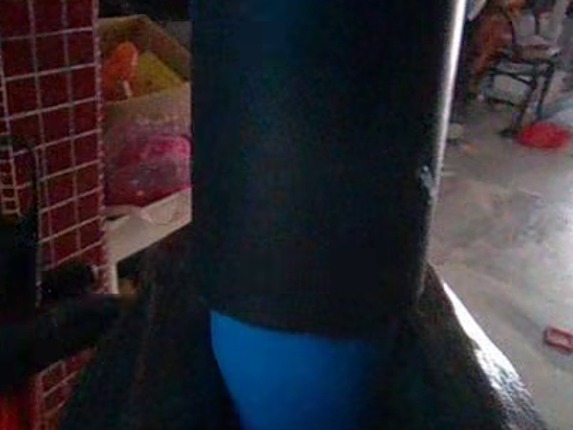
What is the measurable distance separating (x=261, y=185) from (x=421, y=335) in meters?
0.025

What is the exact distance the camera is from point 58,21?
74.8 centimetres

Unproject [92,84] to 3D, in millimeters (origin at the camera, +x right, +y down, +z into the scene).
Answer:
(-285, -191, 824)

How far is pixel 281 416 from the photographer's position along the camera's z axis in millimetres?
60

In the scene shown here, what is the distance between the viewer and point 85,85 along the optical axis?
815 mm

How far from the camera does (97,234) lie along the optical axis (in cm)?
91.6

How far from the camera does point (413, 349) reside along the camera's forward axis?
64 mm

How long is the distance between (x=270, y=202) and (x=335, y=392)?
0.021 meters

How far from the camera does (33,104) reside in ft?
2.462

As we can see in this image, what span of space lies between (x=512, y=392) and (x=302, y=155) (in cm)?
3.4

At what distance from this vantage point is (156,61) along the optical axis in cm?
129.6

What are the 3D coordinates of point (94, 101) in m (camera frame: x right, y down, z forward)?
(-0.286, -0.169, 0.835)

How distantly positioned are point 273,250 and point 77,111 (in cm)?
83.2

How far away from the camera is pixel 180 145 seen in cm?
110.2

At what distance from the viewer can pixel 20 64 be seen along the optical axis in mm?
720

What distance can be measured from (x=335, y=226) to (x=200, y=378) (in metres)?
0.021

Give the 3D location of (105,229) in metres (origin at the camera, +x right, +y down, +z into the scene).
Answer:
(-0.300, 0.024, 0.930)
